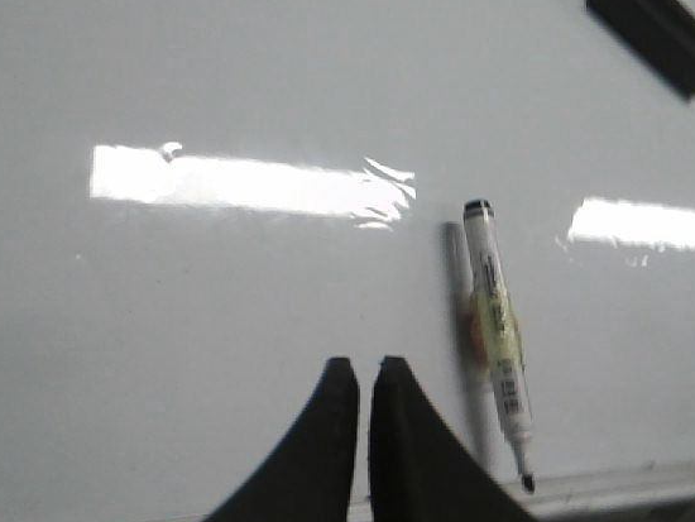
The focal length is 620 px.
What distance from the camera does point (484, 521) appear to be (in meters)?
0.068

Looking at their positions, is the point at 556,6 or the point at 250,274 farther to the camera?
the point at 556,6

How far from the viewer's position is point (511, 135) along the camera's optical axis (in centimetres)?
35.9

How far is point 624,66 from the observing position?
1.425ft

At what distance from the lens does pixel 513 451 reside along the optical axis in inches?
11.41

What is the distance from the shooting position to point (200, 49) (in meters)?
0.275

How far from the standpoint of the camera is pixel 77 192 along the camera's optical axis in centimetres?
23.5

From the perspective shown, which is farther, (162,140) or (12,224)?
(162,140)

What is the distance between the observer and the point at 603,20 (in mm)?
439

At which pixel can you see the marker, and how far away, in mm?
(497, 327), 296 mm

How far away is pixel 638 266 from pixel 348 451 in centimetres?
34.8

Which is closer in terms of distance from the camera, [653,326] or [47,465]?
[47,465]

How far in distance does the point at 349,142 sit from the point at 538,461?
17.8 centimetres

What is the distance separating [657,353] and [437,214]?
0.165 meters

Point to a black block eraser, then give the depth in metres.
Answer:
[655, 23], 0.437 metres

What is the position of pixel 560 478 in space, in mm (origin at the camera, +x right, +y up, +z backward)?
(102, -104, -304)

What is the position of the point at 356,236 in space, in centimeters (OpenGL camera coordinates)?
(0.4, 1.1, -28.9)

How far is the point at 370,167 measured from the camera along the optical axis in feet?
0.998

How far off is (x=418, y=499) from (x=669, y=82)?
47.8 centimetres
